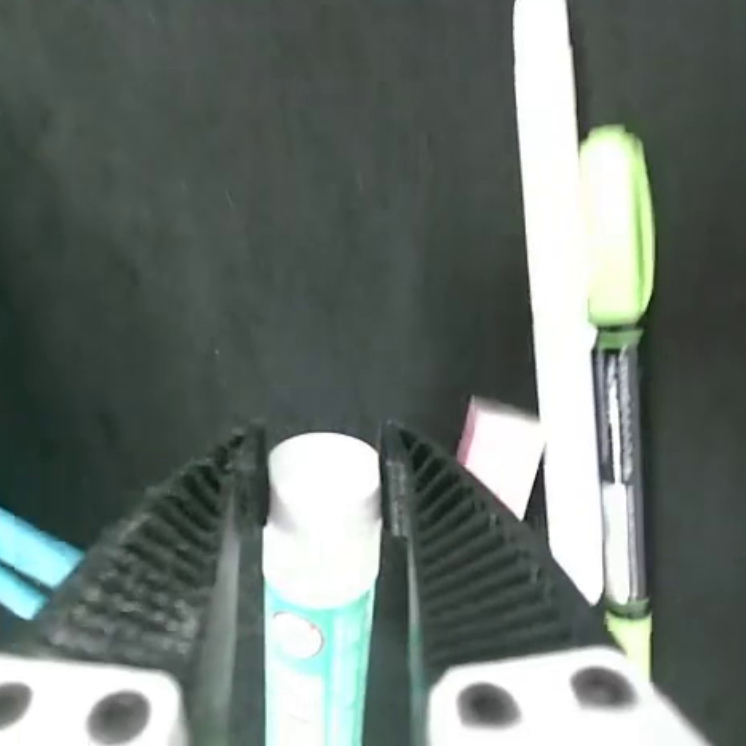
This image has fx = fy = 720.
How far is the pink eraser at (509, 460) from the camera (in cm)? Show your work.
Real size ~ 1.9 cm
Endpoints: (458, 446), (537, 468)
Size in pixels = sqrt((537 - 458)**2 + (468 - 446)**2) = 82 px
Distance from the camera = focal length * real size / size in pixels = 720 * 1.9 / 82 = 16.7 cm
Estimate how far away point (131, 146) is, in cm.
17.3
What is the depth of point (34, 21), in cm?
17.1
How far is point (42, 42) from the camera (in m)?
0.171
